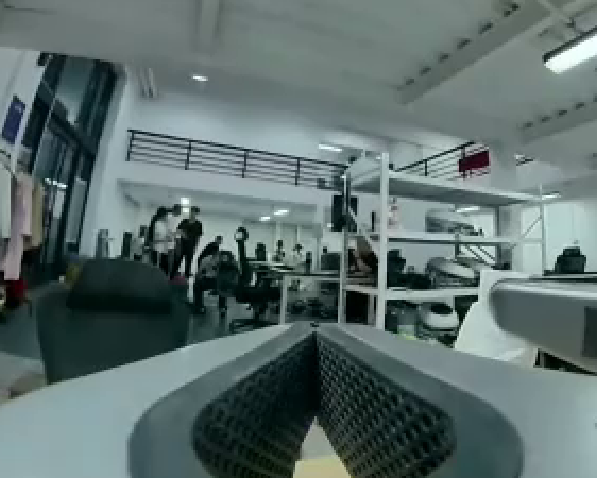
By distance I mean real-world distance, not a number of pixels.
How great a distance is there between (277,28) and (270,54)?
30.3cm

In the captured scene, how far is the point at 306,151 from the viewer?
532.8 cm

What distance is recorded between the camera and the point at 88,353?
0.913m

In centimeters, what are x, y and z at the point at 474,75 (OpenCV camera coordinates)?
(155.0, -137.0, 232.2)

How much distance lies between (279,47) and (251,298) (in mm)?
2529

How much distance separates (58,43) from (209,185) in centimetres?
317.9

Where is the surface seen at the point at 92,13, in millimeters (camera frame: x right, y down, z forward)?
(-1608, -1624, 1816)

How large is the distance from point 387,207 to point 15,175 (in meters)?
3.066

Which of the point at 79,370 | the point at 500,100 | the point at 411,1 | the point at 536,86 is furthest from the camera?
the point at 500,100

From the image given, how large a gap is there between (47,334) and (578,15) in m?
3.158

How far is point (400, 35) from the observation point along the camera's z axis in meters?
1.934

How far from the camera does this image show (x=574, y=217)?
15.687 ft

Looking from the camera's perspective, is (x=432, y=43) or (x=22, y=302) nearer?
(x=432, y=43)

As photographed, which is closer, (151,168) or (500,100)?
(500,100)

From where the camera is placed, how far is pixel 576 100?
245.1 centimetres

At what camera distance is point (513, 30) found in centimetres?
155.0

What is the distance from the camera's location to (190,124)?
473.2 centimetres

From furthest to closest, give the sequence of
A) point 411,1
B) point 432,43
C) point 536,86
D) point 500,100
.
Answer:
point 500,100, point 536,86, point 432,43, point 411,1

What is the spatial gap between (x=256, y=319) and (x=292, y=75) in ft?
8.768

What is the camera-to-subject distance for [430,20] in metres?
1.730

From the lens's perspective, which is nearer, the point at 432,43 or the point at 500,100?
the point at 432,43

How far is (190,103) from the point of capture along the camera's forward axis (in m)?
4.694

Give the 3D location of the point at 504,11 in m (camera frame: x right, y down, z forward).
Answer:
(1.357, -1.417, 1.516)
